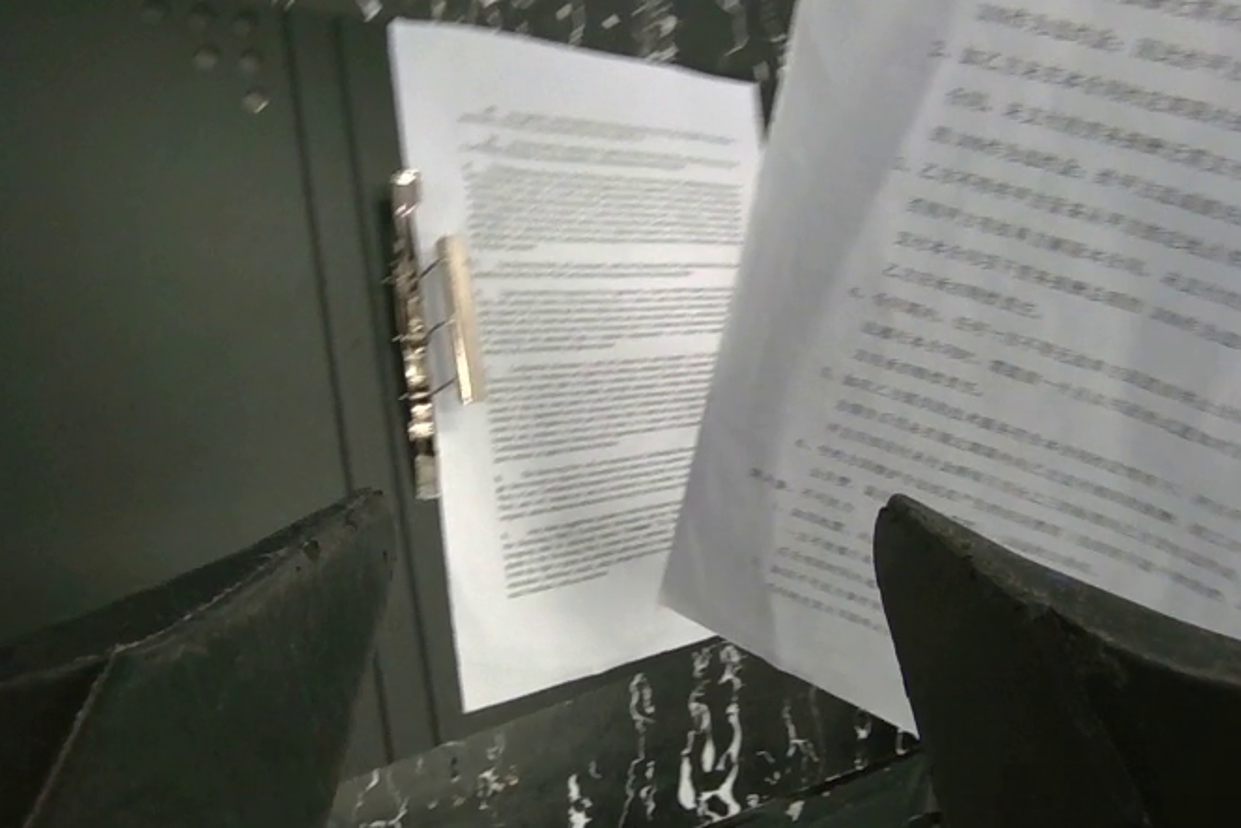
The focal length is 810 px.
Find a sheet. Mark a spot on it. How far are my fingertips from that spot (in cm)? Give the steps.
Where the fingertips would meet: at (632, 510), depth ~ 14.9 cm
Sheet: at (580, 152), depth ~ 38.8 cm
Forward = object depth - fingertip depth = 38.8 - 14.9 = 23.9 cm
Right of the fingertips ~ -2.9 cm
Down from the fingertips ~ -14.3 cm
Total distance = sqrt(forward**2 + right**2 + down**2) = sqrt(23.9**2 + (-2.9)**2 + (-14.3)**2) = 28.0 cm
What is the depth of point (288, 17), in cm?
31.7
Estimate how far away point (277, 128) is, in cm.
31.2
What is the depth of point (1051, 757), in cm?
8.6
